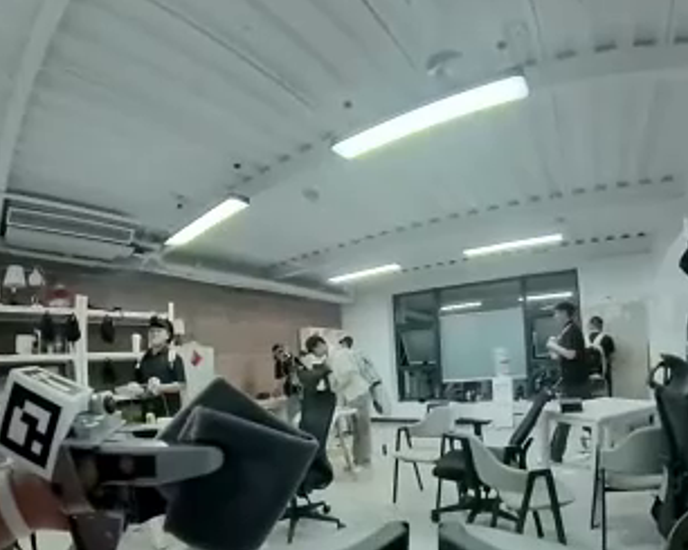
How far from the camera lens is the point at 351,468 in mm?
3276

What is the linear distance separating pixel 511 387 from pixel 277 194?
401.4 centimetres

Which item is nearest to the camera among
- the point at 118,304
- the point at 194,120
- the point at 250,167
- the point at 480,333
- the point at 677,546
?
the point at 677,546

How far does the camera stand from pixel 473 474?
1663 millimetres

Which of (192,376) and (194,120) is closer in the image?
(194,120)

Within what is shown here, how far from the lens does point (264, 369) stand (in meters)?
5.07

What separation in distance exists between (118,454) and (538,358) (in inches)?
199.51

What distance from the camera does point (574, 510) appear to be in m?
1.63

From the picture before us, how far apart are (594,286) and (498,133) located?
3.12 meters

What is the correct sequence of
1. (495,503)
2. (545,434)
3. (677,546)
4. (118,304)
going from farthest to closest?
(118,304), (545,434), (495,503), (677,546)

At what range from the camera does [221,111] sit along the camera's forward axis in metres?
2.37

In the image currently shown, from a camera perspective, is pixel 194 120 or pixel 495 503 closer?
pixel 495 503

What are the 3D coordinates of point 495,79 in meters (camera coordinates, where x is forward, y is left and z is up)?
(1.551, -0.696, 1.021)

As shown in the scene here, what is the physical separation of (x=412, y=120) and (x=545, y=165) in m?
1.71

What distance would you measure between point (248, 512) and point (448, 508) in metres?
2.34

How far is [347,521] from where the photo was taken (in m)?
2.11

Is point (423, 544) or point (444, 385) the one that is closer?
point (423, 544)

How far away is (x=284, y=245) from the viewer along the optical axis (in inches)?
194.71

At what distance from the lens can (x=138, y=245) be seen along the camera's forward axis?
3898 millimetres

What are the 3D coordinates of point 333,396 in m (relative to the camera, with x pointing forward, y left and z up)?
(2.308, 0.094, -0.843)

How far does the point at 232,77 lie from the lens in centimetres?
208.2

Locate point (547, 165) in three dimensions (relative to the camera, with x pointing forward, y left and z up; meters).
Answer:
(2.809, -1.804, 1.113)

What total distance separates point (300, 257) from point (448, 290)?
2.33 meters
